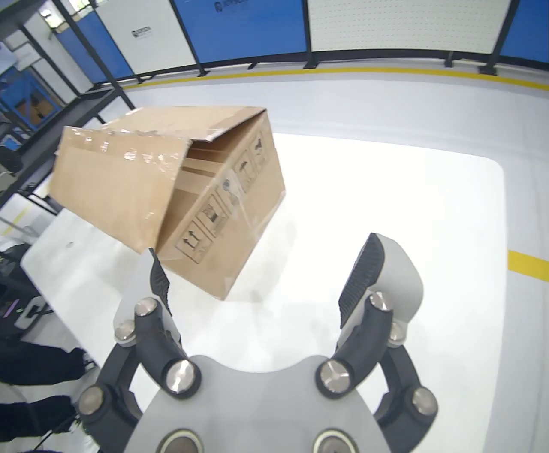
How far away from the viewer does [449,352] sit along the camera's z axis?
0.227 meters

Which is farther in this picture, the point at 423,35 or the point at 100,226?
the point at 423,35

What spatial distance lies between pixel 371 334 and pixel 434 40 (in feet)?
8.025

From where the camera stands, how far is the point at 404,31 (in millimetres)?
1507

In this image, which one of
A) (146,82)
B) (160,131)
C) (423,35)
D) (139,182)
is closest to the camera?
(139,182)

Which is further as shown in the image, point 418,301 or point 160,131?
point 160,131

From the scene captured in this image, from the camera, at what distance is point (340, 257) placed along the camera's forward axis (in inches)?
12.43

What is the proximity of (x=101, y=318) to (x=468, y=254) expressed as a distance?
23.61 inches

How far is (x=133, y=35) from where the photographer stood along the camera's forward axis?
236.1cm

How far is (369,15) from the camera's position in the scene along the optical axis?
1.520 m

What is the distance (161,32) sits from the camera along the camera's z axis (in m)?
2.240

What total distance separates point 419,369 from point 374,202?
236 millimetres

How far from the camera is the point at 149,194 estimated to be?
0.207 m

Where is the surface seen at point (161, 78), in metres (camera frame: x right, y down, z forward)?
(-1.492, -2.058, 2.761)

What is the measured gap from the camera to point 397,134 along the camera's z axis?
124.4cm

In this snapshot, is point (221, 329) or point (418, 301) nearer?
point (418, 301)

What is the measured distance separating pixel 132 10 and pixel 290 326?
11.674 feet

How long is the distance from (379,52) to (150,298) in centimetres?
249.0

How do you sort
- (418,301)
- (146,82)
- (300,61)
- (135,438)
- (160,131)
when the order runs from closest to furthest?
(135,438) < (418,301) < (160,131) < (300,61) < (146,82)

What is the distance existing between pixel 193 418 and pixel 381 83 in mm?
2138

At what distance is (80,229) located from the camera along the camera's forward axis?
512mm

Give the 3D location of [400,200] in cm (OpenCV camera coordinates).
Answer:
(21.8, -4.1, 33.7)

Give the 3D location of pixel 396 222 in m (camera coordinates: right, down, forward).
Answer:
(0.200, -0.005, 0.321)
